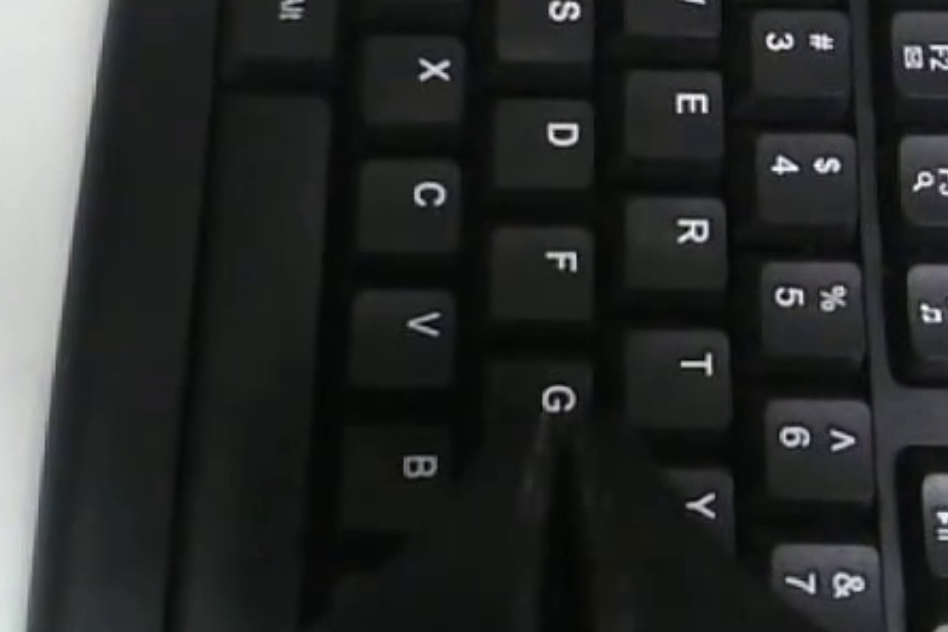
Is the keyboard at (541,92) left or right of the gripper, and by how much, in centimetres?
left by 0.2cm

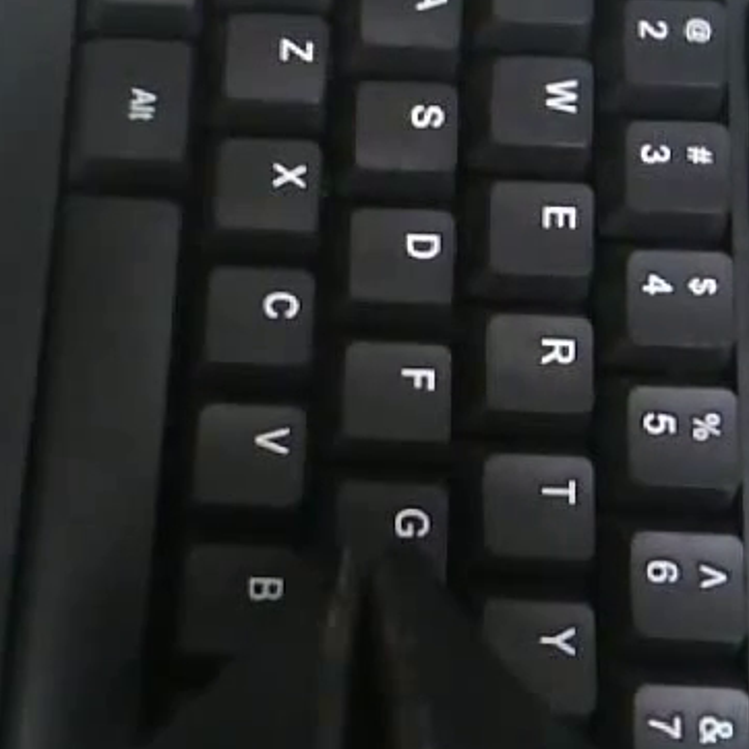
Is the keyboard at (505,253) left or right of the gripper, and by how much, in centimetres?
right by 2.0cm

